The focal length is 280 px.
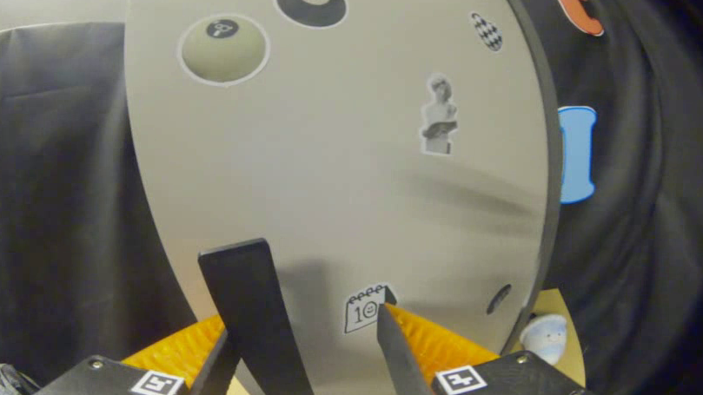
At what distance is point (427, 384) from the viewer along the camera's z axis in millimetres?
70

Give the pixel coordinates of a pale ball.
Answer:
(224,50)

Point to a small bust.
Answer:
(438, 114)

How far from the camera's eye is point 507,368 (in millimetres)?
66

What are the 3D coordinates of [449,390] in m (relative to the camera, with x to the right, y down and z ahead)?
(0.031, 0.063, 0.061)

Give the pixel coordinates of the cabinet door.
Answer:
[342, 182]

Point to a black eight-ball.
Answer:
[311, 3]

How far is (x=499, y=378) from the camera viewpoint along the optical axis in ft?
0.204

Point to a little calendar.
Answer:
[367, 308]

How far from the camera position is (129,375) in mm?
50

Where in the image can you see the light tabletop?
(572,356)

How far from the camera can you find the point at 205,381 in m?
0.064

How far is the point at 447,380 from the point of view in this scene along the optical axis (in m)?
0.066

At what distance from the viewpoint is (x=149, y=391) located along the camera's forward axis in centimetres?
4.6

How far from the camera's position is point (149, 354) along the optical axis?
70 millimetres
